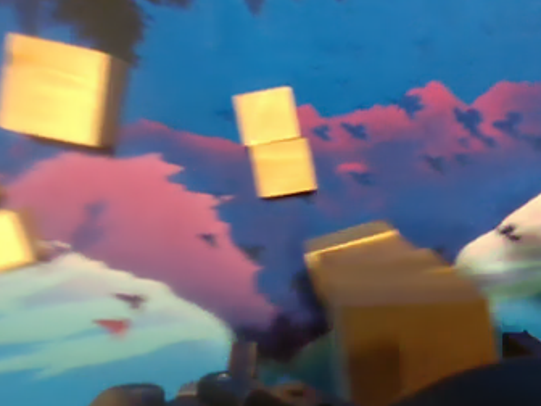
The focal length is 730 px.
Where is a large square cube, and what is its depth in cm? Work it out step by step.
Location: (63, 79)
Edge pixels: (0, 81), (121, 103)
Size in the image = √((121 - 0)² + (103 - 81)²) = 123 px
Actual size ≈ 6.5 cm
Depth = focal length × actual size / size in the image = 730 × 6.5 / 123 = 38.6 cm
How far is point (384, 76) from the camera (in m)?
0.42
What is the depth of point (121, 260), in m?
0.44
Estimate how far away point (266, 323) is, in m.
0.44
